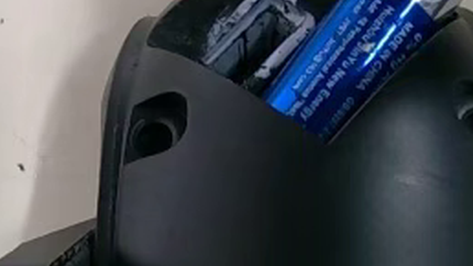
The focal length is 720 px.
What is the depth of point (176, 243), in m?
0.084
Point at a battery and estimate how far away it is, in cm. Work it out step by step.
Location: (380, 24)
Opposite edges: (335, 6), (397, 69)
Size in pixels = √((397 - 335)² + (69 - 6)²) = 88 px
Real size ≈ 1.1 cm
Depth = focal length × real size / size in pixels = 720 × 1.1 / 88 = 9.0 cm
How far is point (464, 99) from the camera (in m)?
0.091
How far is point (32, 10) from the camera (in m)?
0.126
